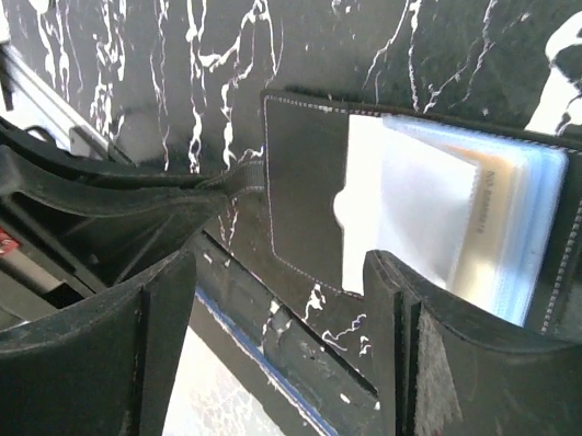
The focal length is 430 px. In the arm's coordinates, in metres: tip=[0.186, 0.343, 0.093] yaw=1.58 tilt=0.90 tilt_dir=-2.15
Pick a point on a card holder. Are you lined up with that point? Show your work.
Card holder: pixel (305, 126)
Going straight down, the gripper lands at: (388, 203)
Offset right in the image ≈ -0.049 m
Offset up in the image ≈ 0.026 m
Image right, in the arm's axes = (cos(yaw), sin(yaw)) = (cos(1.58), sin(1.58)) = (-0.009, 1.000)
Image up, in the arm's axes = (-sin(yaw), cos(yaw)) = (-1.000, -0.009)
Move = offset right × image right + offset up × image up = -0.049 × (-0.009, 1.000) + 0.026 × (-1.000, -0.009) = (-0.026, -0.049) m
Goal = tip + move = (0.186, 0.343) + (-0.026, -0.049) = (0.160, 0.294) m
Length of the move = √((-0.026)² + (-0.049)²) = 0.055 m
Lined up (within 0.02 m)? 0.055 ≥ 0.02, so no
